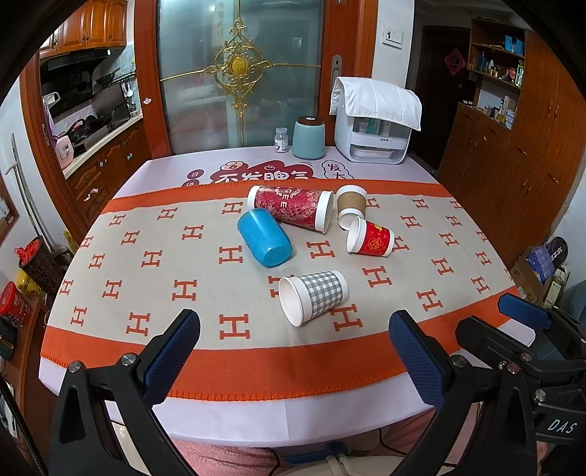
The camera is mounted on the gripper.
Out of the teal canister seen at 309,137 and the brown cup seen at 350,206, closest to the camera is the brown cup.
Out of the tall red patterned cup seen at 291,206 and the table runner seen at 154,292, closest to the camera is the table runner.
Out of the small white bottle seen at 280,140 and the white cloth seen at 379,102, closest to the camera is the white cloth.
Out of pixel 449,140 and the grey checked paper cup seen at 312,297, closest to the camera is the grey checked paper cup seen at 312,297.
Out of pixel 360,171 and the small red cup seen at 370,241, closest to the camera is the small red cup seen at 370,241.
